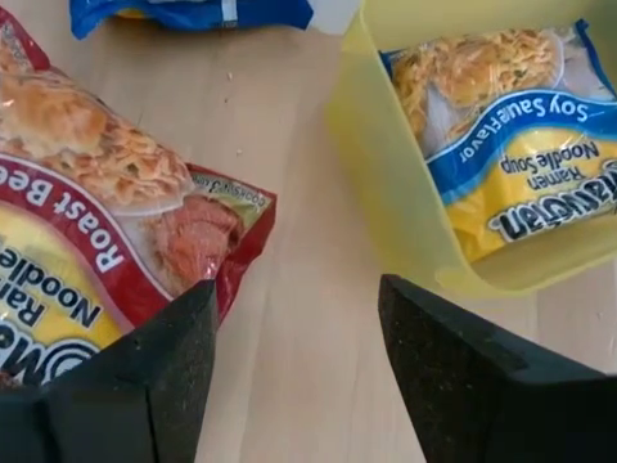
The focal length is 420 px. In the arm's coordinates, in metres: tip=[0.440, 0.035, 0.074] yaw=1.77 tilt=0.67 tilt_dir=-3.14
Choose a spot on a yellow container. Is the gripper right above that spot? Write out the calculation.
Yellow container: at (399, 167)
Where the gripper would land: (251, 325)
Gap right in the picture ≈ 0.050 m
Gap up in the picture ≈ 0.056 m
Picture right, in the arm's axes = (cos(yaw), sin(yaw)) = (cos(1.77), sin(1.77)) = (-0.198, 0.980)
Picture up, in the arm's axes = (-sin(yaw), cos(yaw)) = (-0.980, -0.198)
Move = gap right · picture right + gap up · picture up = 0.050 · (-0.198, 0.980) + 0.056 · (-0.980, -0.198) = (-0.065, 0.038) m
Goal = tip + move = (0.440, 0.035) + (-0.065, 0.038) = (0.375, 0.073) m
Length of the move = √((-0.065)² + 0.038²) = 0.075 m
Lined up (within 0.02 m)? 0.075 ≥ 0.02, so no
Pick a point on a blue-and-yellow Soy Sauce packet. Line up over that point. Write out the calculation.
Blue-and-yellow Soy Sauce packet: at (521, 153)
Where the gripper would land: (251, 325)
Gap right in the picture ≈ 0.117 m
Gap up in the picture ≈ 0.073 m
Picture right, in the arm's axes = (cos(yaw), sin(yaw)) = (cos(1.77), sin(1.77)) = (-0.198, 0.980)
Picture up, in the arm's axes = (-sin(yaw), cos(yaw)) = (-0.980, -0.198)
Move = gap right · picture right + gap up · picture up = 0.117 · (-0.198, 0.980) + 0.073 · (-0.980, -0.198) = (-0.095, 0.100) m
Goal = tip + move = (0.440, 0.035) + (-0.095, 0.100) = (0.345, 0.135) m
Length of the move = √((-0.095)² + 0.100²) = 0.138 m
Lined up before the move (within 0.02 m)? 0.138 ≥ 0.02, so no
